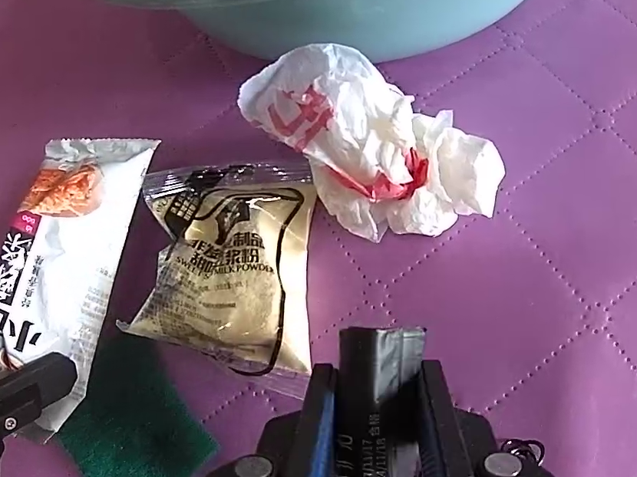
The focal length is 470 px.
Can you tell how far the white plastic bag @ (395, 168) is from the camera?
(1) 235 mm
(2) 150 mm
2
Grasp planning: width of the white plastic bag @ (395, 168)?
(1) 48 mm
(2) 30 mm
1
